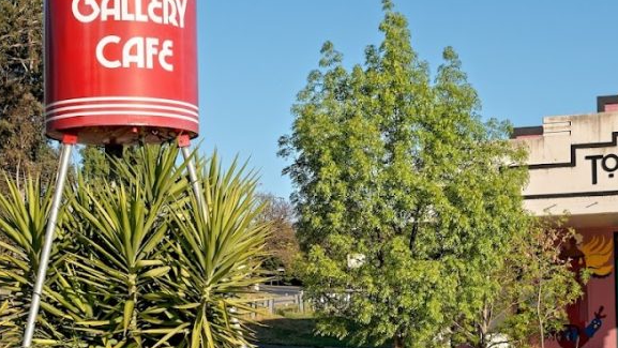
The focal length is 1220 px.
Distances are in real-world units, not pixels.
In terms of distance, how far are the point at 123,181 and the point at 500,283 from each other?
37.6 feet

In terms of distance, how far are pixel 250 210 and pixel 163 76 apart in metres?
1.39

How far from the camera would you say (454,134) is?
66.7 ft

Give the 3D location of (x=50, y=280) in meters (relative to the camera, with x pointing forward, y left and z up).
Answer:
(10.79, 2.24, -0.93)

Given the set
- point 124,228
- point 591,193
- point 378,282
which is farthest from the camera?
point 591,193

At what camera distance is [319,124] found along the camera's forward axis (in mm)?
19823

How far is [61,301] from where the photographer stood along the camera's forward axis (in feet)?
34.5

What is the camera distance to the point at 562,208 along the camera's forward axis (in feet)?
83.9

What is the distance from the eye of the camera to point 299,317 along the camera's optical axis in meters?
48.3

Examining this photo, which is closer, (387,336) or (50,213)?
(50,213)

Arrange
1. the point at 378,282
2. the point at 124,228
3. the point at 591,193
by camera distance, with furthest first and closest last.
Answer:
the point at 591,193 → the point at 378,282 → the point at 124,228

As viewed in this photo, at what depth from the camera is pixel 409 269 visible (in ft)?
62.4

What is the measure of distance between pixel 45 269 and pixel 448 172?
1094 cm

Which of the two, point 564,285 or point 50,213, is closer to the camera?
point 50,213

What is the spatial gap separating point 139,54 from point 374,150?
9666 millimetres

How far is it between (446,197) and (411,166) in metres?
0.78

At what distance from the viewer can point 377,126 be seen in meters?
20.2

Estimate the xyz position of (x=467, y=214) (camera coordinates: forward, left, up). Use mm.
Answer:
(19798, -2594, -663)

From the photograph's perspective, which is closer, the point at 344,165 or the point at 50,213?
the point at 50,213

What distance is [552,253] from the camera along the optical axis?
22005 mm

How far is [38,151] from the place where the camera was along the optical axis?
51.7 meters

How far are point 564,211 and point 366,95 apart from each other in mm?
6834

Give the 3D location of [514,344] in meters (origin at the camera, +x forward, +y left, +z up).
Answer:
(22.44, -3.84, -3.18)
